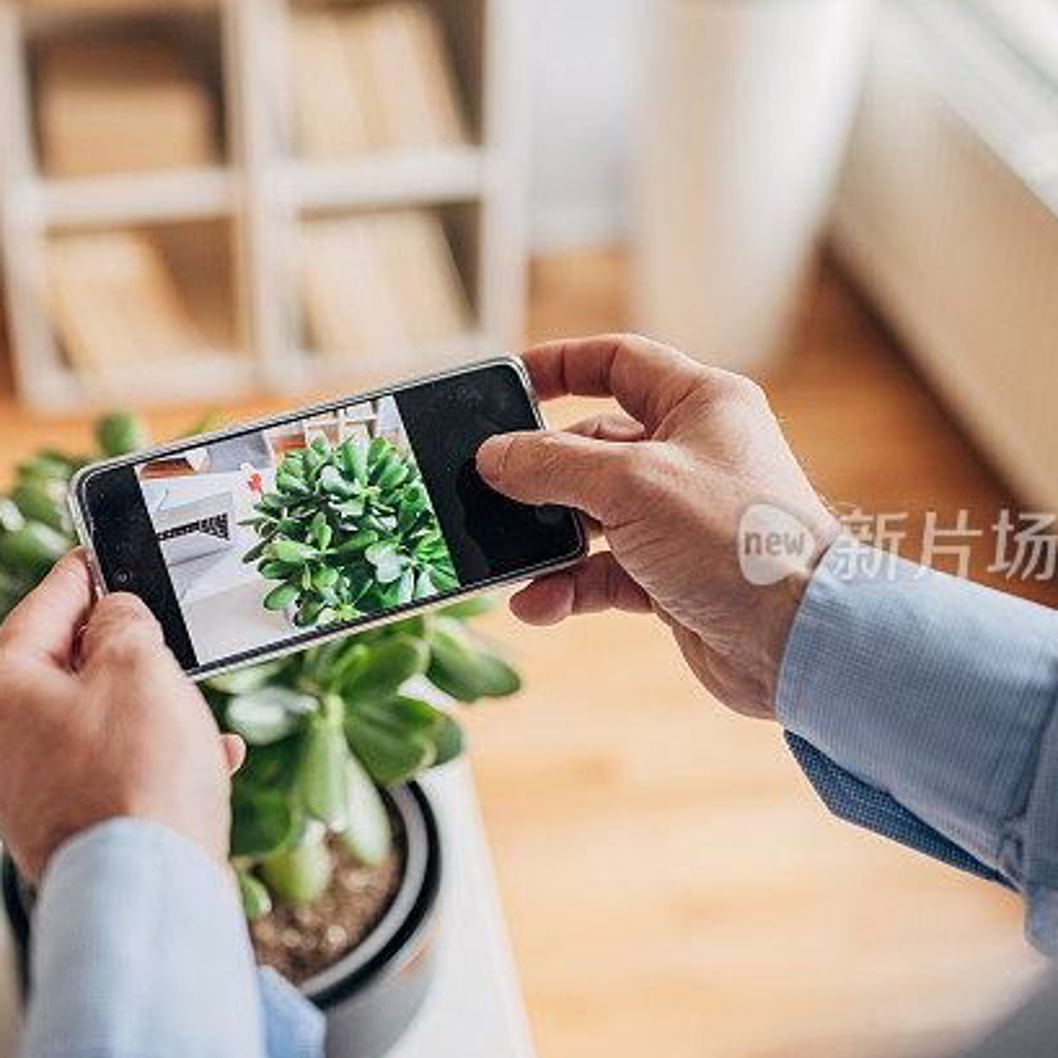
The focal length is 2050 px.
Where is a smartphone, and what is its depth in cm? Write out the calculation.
Pixel: (319, 518)
Edges: (91, 565), (572, 513)
Size in the image = √((572 − 91)² + (565 − 513)²) = 484 px
Real size ≈ 16.8 cm
Depth = focal length × real size ÷ size in the image = 2050 × 16.8 ÷ 484 = 71.2 cm
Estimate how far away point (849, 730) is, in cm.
68.1
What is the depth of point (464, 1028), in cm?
73.5
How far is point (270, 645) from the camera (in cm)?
69.1
